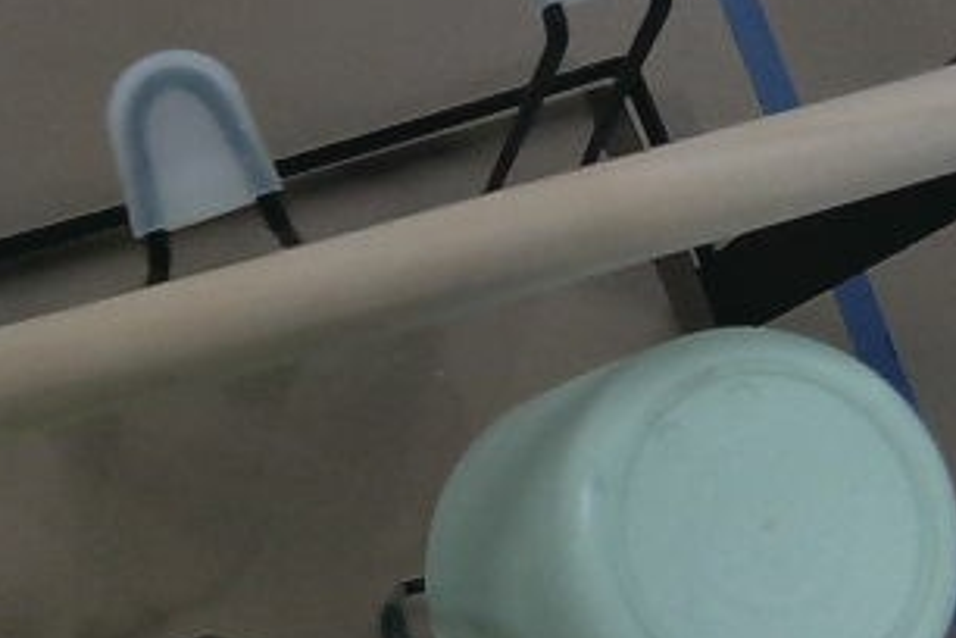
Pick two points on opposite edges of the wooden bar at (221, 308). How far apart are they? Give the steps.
True size: about 1.3 cm
Edges: (211, 272), (239, 371)
Size in pixels = sqrt((239 - 211)^2 + (371 - 272)^2) = 103 px
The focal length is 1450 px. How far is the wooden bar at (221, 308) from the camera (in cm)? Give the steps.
Depth = focal length * true size / size in pixels = 1450 * 1.3 / 103 = 18.3 cm
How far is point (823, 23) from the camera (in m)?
0.384
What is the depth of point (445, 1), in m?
0.380
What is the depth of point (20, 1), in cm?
37.4
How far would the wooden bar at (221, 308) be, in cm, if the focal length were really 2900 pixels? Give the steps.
Depth = focal length * true size / size in pixels = 2900 * 1.3 / 103 = 36.6 cm
